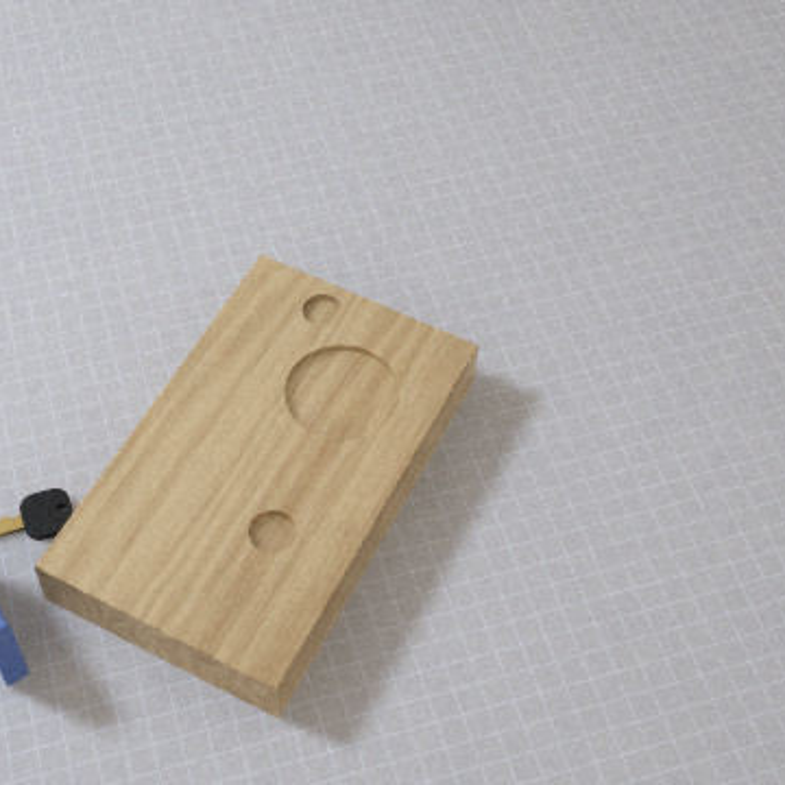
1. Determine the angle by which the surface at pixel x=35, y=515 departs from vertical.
89 degrees
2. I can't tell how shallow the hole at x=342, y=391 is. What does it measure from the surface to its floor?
0.004m
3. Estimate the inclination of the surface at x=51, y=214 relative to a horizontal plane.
0 degrees
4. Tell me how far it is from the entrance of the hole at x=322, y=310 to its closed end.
0.004m
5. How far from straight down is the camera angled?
34 degrees
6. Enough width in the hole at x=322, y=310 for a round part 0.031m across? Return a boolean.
False
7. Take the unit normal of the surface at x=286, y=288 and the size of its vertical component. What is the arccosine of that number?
0 degrees
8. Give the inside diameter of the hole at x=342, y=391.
0.043m
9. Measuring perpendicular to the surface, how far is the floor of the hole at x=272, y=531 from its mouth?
0.003m
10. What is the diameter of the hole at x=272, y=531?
0.017m
